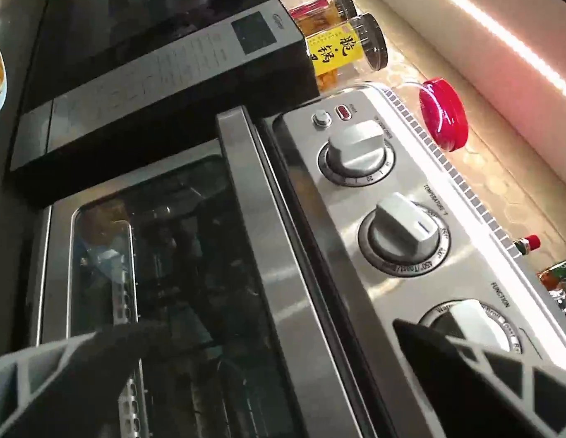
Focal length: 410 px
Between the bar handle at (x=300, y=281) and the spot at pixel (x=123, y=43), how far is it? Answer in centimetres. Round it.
37 cm.
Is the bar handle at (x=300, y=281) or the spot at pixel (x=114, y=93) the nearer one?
The bar handle at (x=300, y=281).
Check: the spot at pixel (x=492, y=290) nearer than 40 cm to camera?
Yes.
